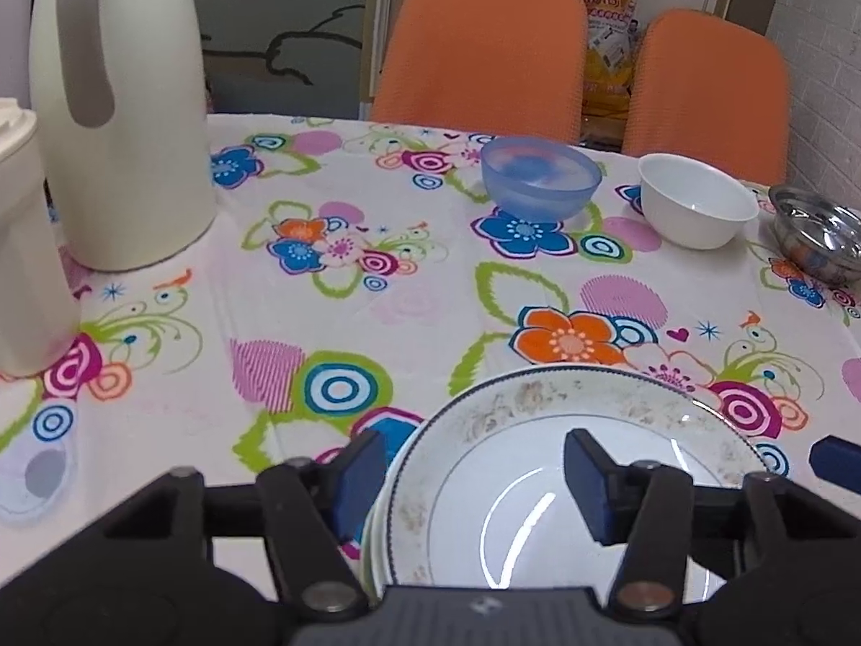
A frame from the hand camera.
What's the minimum gripper opening that fits around the translucent blue plastic bowl @ (560,173)?
Answer:
0.085m
What's the distance from my viewpoint to the plate @ (480,511)?
Answer:
0.204m
